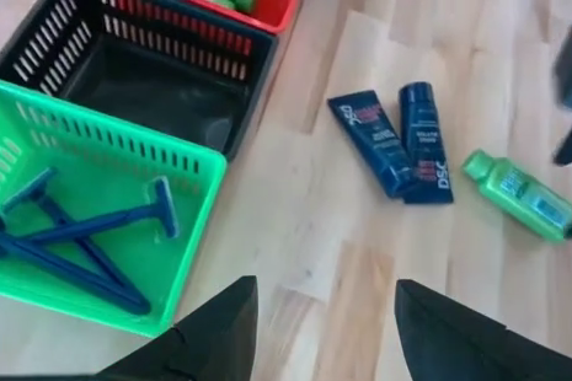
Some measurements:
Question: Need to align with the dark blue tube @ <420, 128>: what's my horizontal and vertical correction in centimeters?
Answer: 9.6 to the right and 1.8 up

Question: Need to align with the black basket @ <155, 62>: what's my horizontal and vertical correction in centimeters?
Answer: 12.1 to the left and 7.0 up

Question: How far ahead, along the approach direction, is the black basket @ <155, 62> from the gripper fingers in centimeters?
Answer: 25.1

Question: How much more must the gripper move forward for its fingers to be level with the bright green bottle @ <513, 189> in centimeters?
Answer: 22.2

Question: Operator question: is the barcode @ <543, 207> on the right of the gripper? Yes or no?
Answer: Yes

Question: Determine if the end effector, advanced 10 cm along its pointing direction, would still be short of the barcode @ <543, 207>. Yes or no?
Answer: Yes

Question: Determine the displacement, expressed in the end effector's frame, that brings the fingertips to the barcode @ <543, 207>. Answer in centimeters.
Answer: 19.6 to the right, 4.1 down and 21.5 forward

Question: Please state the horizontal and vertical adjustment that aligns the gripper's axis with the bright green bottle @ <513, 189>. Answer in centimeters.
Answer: 17.3 to the right and 2.9 down

